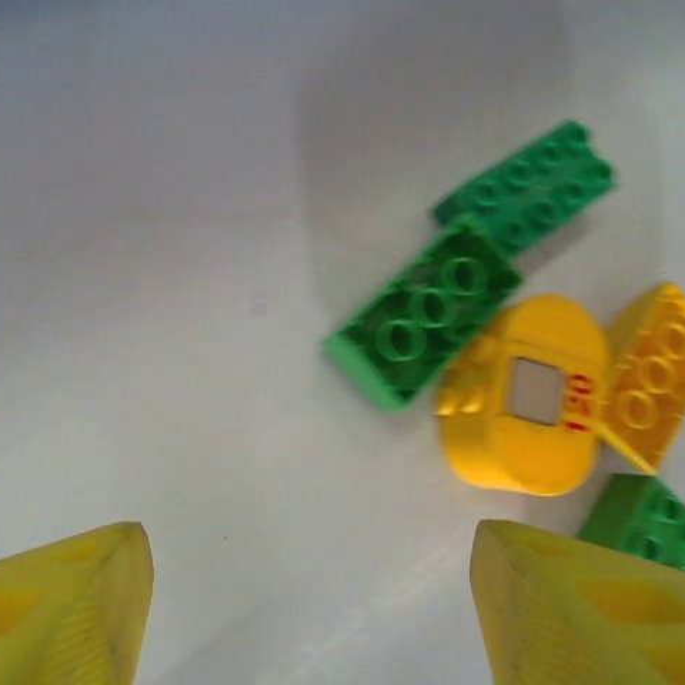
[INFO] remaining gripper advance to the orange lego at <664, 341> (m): 0.112
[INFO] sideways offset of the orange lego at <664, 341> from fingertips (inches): 5.0 right
